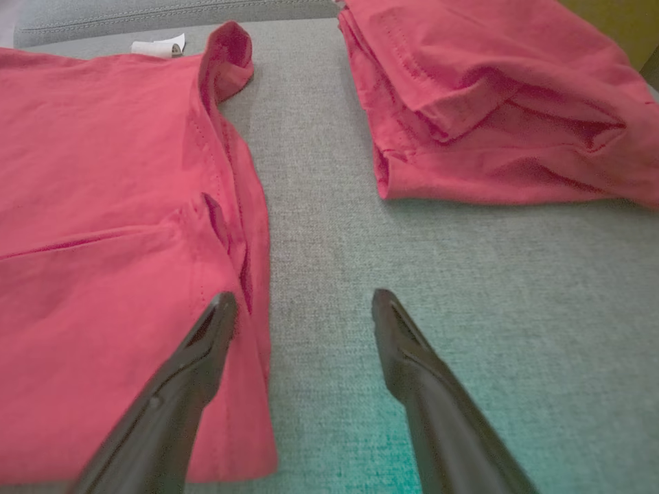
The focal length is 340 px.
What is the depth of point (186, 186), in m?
0.15
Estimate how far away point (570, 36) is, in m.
0.17
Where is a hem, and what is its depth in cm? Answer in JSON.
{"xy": [490, 191], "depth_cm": 14.3}
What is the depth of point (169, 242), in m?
0.13
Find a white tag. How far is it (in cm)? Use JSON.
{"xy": [158, 46], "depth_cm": 21.6}
